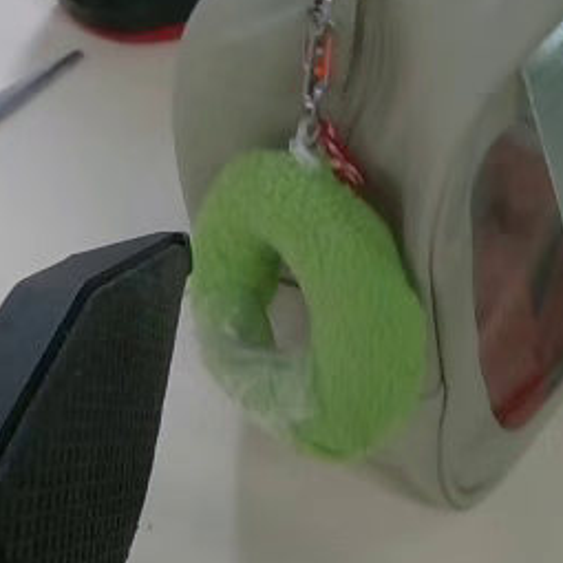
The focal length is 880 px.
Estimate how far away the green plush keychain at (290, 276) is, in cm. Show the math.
Real size ≈ 6.8 cm
Edge pixels: (240, 155), (363, 453)
Size in pixels = √((363 − 240)² + (453 − 155)²) = 322 px
Distance = focal length × real size ÷ size in pixels = 880 × 6.8 ÷ 322 = 18.6 cm
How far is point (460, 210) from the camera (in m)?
0.180
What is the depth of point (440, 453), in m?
0.222
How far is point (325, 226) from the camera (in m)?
0.175
